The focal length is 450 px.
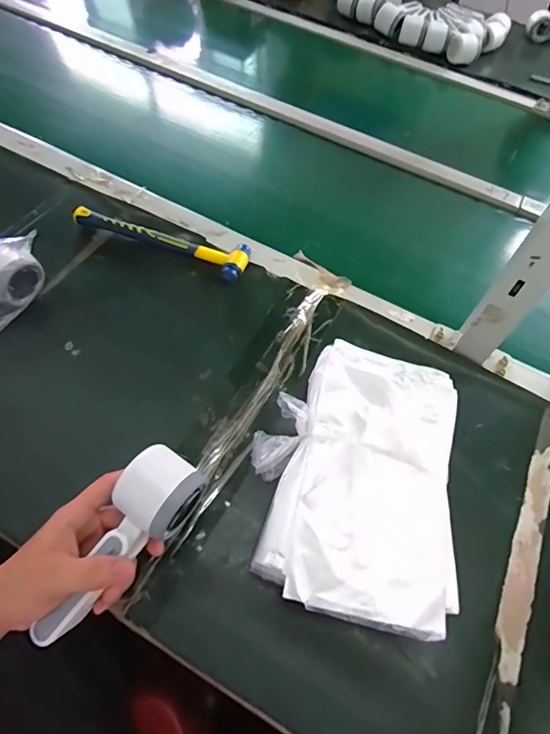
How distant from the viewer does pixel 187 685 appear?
0.91 m

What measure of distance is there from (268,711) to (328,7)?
4.697ft

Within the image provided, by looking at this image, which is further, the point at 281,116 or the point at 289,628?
the point at 281,116

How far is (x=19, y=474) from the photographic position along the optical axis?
0.57 metres

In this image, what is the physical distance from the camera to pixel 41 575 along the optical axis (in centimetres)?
35.7

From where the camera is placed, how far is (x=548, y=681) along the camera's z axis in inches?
16.95

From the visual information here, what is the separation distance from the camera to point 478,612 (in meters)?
0.43

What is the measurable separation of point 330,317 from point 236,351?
0.12 meters

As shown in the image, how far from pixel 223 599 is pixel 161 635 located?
0.185ft

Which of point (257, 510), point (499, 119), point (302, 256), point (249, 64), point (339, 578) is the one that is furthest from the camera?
point (499, 119)

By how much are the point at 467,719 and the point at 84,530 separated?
1.159 ft

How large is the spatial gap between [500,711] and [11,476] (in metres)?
0.55

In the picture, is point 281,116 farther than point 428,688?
Yes

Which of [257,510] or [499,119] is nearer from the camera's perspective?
[257,510]

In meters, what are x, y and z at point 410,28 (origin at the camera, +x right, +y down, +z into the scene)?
(0.303, -0.755, 0.927)

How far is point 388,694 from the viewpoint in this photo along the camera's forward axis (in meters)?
0.40

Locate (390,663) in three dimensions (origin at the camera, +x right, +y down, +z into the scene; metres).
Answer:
(0.100, 0.250, 0.409)

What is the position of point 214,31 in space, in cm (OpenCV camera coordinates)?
(-16.1, -89.4, 113.1)

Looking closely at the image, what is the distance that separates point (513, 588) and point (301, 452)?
0.780 ft

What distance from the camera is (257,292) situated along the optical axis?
589mm

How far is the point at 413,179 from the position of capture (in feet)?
2.65

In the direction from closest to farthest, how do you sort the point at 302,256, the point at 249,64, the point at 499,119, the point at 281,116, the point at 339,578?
the point at 339,578, the point at 302,256, the point at 281,116, the point at 249,64, the point at 499,119

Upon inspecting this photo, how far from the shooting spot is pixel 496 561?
0.45 m
